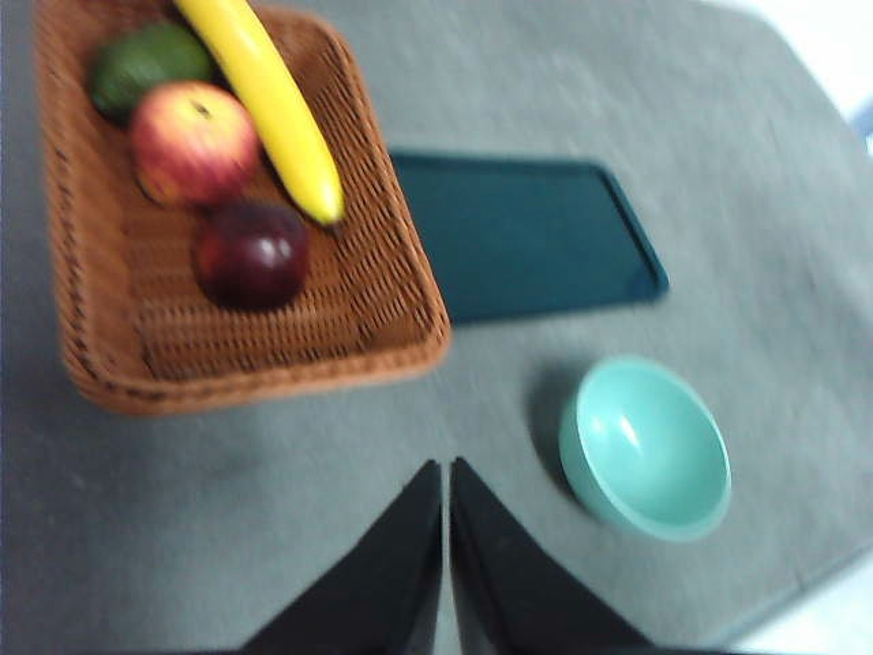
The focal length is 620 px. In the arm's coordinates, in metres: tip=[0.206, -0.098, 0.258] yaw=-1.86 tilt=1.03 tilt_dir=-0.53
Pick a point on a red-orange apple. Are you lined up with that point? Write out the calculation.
Red-orange apple: at (193, 141)
Going straight down, the gripper lands: below the image
Gap right in the image ≈ -0.095 m
Gap up in the image ≈ 0.238 m
Image right, in the arm's axes = (cos(yaw), sin(yaw)) = (cos(-1.86), sin(-1.86)) = (-0.285, -0.958)
Image up, in the arm's axes = (-sin(yaw), cos(yaw)) = (0.958, -0.285)
Move = gap right × image right + gap up × image up = -0.095 × (-0.285, -0.958) + 0.238 × (0.958, -0.285) = (0.255, 0.023) m
Target = tip + move = (0.206, -0.098) + (0.255, 0.023) = (0.461, -0.075) m
Distance to move = √(0.255² + 0.023²) = 0.256 m
Lined up (within 0.02 m)? 0.256 ≥ 0.02, so no
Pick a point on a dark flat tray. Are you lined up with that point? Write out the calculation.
Dark flat tray: at (525, 232)
Going straight down, the gripper lands: below the image
Gap right in the image ≈ 0.158 m
Gap up in the image ≈ 0.327 m
Image right, in the arm's axes = (cos(yaw), sin(yaw)) = (cos(-1.86), sin(-1.86)) = (-0.285, -0.958)
Image up, in the arm's axes = (-sin(yaw), cos(yaw)) = (0.958, -0.285)
Move = gap right × image right + gap up × image up = 0.158 × (-0.285, -0.958) + 0.327 × (0.958, -0.285) = (0.268, -0.245) m
Target = tip + move = (0.206, -0.098) + (0.268, -0.245) = (0.474, -0.343) m
Distance to move = √(0.268² + (-0.245)²) = 0.363 m
Lined up (within 0.02 m)? 0.363 ≥ 0.02, so no
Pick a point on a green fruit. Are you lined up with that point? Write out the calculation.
Green fruit: at (148, 62)
Going straight down, the gripper lands: below the image
Gap right in the image ≈ -0.134 m
Gap up in the image ≈ 0.299 m
Image right, in the arm's axes = (cos(yaw), sin(yaw)) = (cos(-1.86), sin(-1.86)) = (-0.285, -0.958)
Image up, in the arm's axes = (-sin(yaw), cos(yaw)) = (0.958, -0.285)
Move = gap right × image right + gap up × image up = -0.134 × (-0.285, -0.958) + 0.299 × (0.958, -0.285) = (0.325, 0.043) m
Target = tip + move = (0.206, -0.098) + (0.325, 0.043) = (0.531, -0.055) m
Distance to move = √(0.325² + 0.043²) = 0.328 m
Lined up (within 0.02 m)? 0.328 ≥ 0.02, so no
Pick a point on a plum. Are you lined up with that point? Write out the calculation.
Plum: at (253, 254)
Going straight down, the gripper lands: below the image
Gap right in the image ≈ -0.051 m
Gap up in the image ≈ 0.181 m
Image right, in the arm's axes = (cos(yaw), sin(yaw)) = (cos(-1.86), sin(-1.86)) = (-0.285, -0.958)
Image up, in the arm's axes = (-sin(yaw), cos(yaw)) = (0.958, -0.285)
Move = gap right × image right + gap up × image up = -0.051 × (-0.285, -0.958) + 0.181 × (0.958, -0.285) = (0.188, -0.003) m
Target = tip + move = (0.206, -0.098) + (0.188, -0.003) = (0.394, -0.101) m
Distance to move = √(0.188² + (-0.003)²) = 0.188 m
Lined up (within 0.02 m)? 0.188 ≥ 0.02, so no
